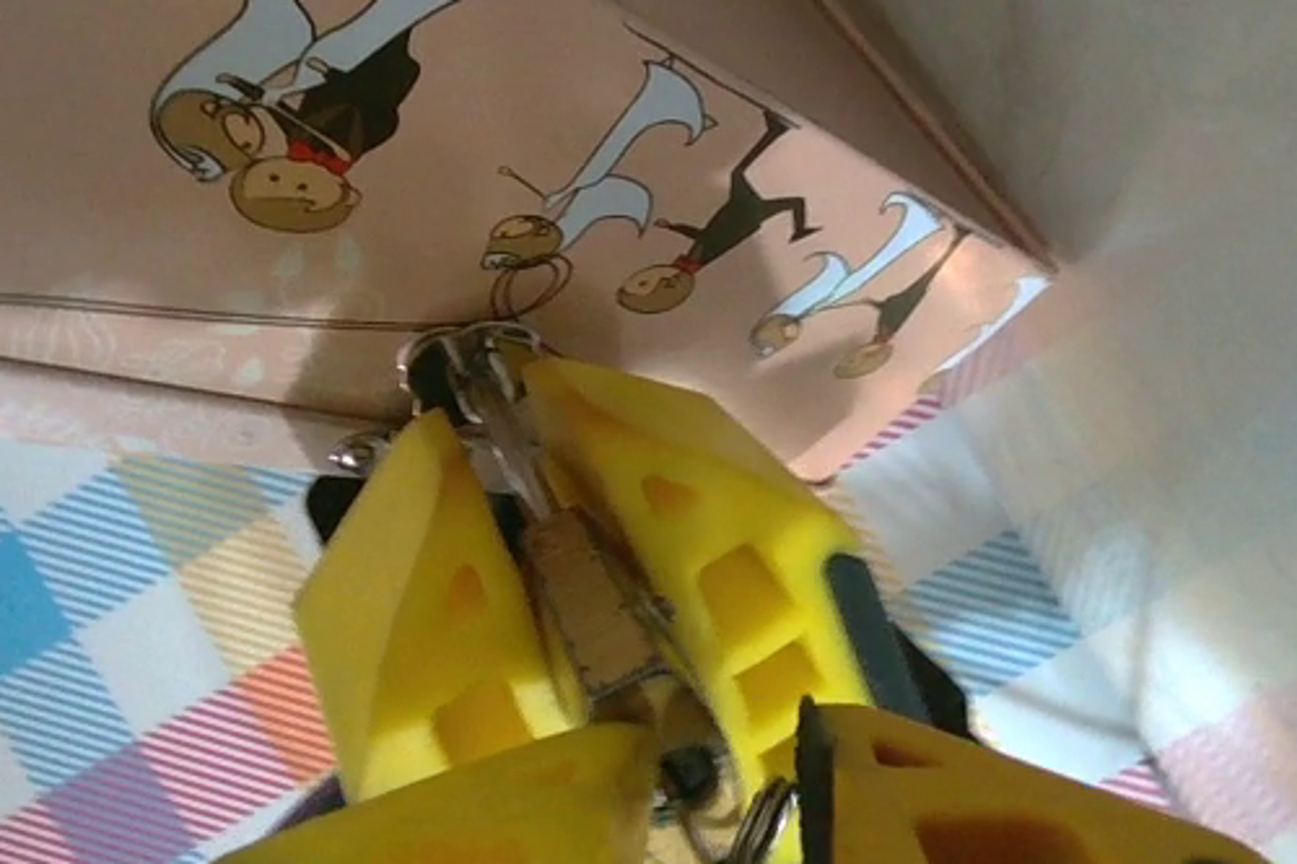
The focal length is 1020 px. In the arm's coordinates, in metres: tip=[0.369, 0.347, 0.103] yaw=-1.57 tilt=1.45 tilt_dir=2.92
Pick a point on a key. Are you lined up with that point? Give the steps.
Key: at (691, 769)
Spot straight below the gripper: (715, 761)
Offset right in the image ≈ 0.001 m
Offset up in the image ≈ -0.003 m
Image right, in the arm's axes = (cos(yaw), sin(yaw)) = (cos(-1.57), sin(-1.57)) = (0.001, -1.000)
Image up, in the arm's axes = (-sin(yaw), cos(yaw)) = (1.000, 0.001)
Move = offset right * image right + offset up * image up = 0.001 * (0.001, -1.000) + (-0.003) * (1.000, 0.001) = (-0.003, -0.001) m
New position = tip + move = (0.369, 0.347) + (-0.003, -0.001) = (0.366, 0.346) m
Distance to move = sqrt((-0.003)^2 + (-0.001)^2) = 0.003 m
Lined up (within 0.02 m)? 0.003 < 0.02, so yes
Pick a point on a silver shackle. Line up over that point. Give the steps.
Silver shackle: at (465, 374)
Spot straight below the gripper: (715, 761)
Offset right in the image ≈ -0.039 m
Offset up in the image ≈ -0.053 m (measured parallel to the ground, though from here the point appears above the landing spot)
Image right, in the arm's axes = (cos(yaw), sin(yaw)) = (cos(-1.57), sin(-1.57)) = (0.001, -1.000)
Image up, in the arm's axes = (-sin(yaw), cos(yaw)) = (1.000, 0.001)
Move = offset right * image right + offset up * image up = -0.039 * (0.001, -1.000) + (-0.053) * (1.000, 0.001) = (-0.053, 0.039) m
New position = tip + move = (0.369, 0.347) + (-0.053, 0.039) = (0.316, 0.386) m
Distance to move = sqrt((-0.053)^2 + 0.039^2) = 0.066 m
Lined up already (within 0.02 m)? 0.066 >= 0.02, so no
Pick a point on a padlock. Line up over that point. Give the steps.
Padlock: at (595, 608)
Spot straight below the gripper: (715, 761)
Offset right in the image ≈ -0.016 m
Offset up in the image ≈ -0.008 m (measured parallel to the ground, though from here the point appears above the landing spot)
Image right, in the arm's axes = (cos(yaw), sin(yaw)) = (cos(-1.57), sin(-1.57)) = (0.001, -1.000)
Image up, in the arm's axes = (-sin(yaw), cos(yaw)) = (1.000, 0.001)
Move = offset right * image right + offset up * image up = -0.016 * (0.001, -1.000) + (-0.008) * (1.000, 0.001) = (-0.008, 0.016) m
New position = tip + move = (0.369, 0.347) + (-0.008, 0.016) = (0.361, 0.363) m
Distance to move = sqrt((-0.008)^2 + 0.016^2) = 0.018 m
Lined up already (within 0.02 m)? 0.018 < 0.02, so yes
